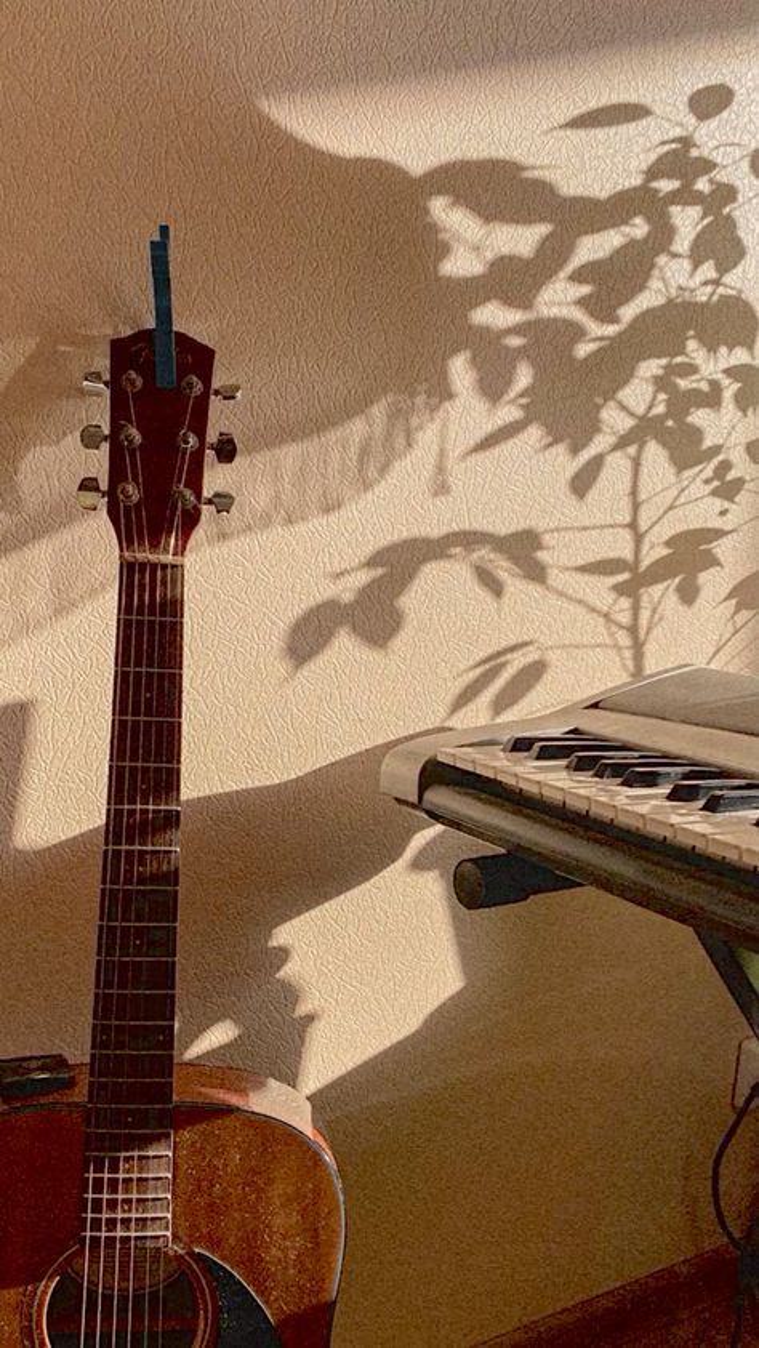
(1) Tell me the actual length of the blue clip on headstock.
Solution: 0.4 ft.
(2) camera to the guitar fretboard distance pls
Solution: 4.4 ft.
(3) Does a 0.09 ft opening suffice to grasp the guitar fretboard across its width? True or false?
Solution: False.
